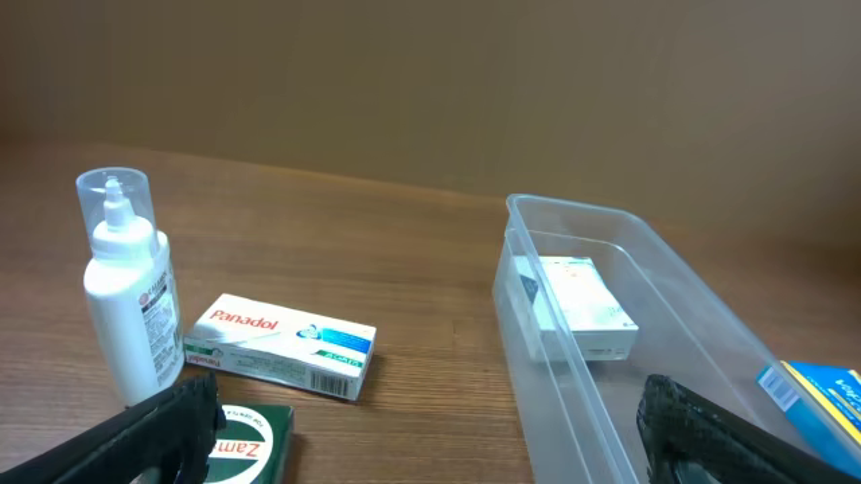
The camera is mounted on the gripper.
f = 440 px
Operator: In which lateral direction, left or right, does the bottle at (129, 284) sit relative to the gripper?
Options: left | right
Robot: left
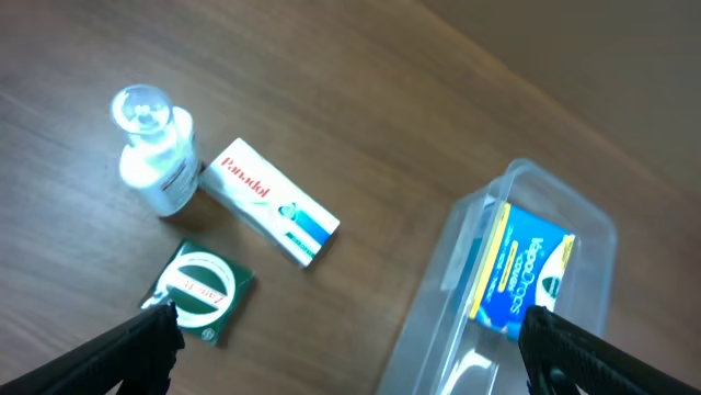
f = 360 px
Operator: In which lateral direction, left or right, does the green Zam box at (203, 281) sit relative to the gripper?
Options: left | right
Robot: left
